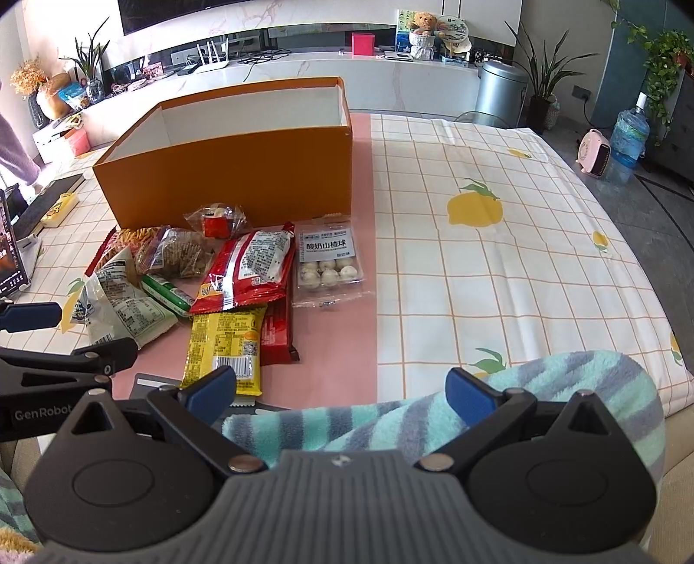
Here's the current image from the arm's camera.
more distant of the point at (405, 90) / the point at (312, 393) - The point at (405, 90)
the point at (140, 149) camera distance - 36.7 cm
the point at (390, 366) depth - 26.0 cm
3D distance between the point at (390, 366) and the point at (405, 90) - 169.7 cm
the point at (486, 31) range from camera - 130.3 cm
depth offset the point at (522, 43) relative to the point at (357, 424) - 108.3 cm
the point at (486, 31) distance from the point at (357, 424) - 212.0 cm
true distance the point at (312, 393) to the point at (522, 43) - 219.8 cm
